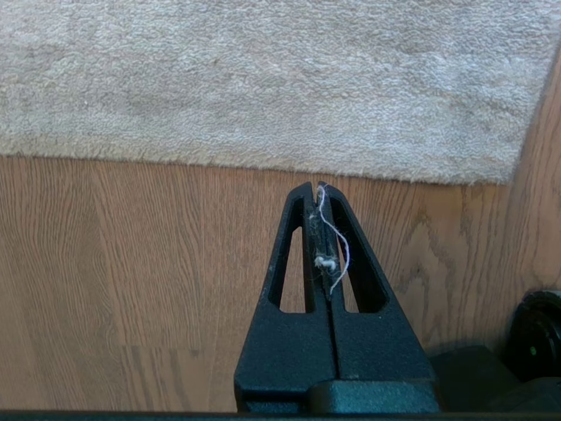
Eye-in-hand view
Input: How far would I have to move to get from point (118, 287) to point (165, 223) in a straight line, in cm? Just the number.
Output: 12.6
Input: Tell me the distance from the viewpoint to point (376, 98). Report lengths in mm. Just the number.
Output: 394
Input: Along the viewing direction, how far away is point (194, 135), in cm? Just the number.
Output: 41.5
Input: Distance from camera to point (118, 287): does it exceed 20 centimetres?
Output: yes
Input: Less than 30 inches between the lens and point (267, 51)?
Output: yes
